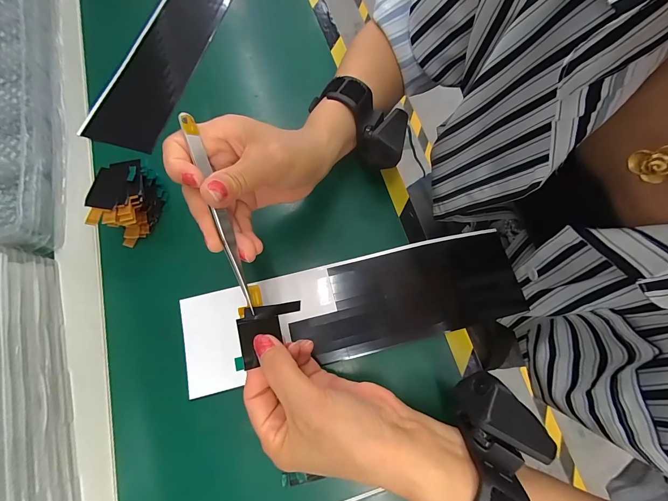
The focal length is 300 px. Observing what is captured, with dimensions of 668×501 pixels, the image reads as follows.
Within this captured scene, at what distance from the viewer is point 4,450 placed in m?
0.198

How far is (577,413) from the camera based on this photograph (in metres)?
0.234

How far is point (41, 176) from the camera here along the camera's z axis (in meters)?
0.299

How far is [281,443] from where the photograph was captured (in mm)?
178

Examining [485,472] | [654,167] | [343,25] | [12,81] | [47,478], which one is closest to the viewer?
[654,167]

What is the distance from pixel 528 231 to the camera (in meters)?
0.333

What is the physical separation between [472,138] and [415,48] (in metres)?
0.098

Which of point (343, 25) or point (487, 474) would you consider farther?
point (343, 25)

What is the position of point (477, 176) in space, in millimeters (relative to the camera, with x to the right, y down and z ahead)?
(142, -73, 303)

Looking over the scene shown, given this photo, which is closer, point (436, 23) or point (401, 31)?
point (436, 23)

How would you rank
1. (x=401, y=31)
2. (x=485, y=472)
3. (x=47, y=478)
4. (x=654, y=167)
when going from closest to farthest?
(x=654, y=167) < (x=485, y=472) < (x=47, y=478) < (x=401, y=31)

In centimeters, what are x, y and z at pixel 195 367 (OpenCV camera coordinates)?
(-11.7, 9.9, 25.7)

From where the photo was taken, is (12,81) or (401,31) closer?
(401,31)

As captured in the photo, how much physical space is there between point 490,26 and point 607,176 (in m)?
0.134

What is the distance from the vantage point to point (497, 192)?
0.289 m

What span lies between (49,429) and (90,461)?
0.039 m

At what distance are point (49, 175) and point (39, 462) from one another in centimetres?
25.5

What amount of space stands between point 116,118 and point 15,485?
71.8 cm

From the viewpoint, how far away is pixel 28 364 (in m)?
0.230

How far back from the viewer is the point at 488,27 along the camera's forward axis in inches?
8.68

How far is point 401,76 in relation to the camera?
0.987 ft

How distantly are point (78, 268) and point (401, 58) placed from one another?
1.200 ft

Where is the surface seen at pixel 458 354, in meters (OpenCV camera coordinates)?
(0.106, 0.088, 0.259)
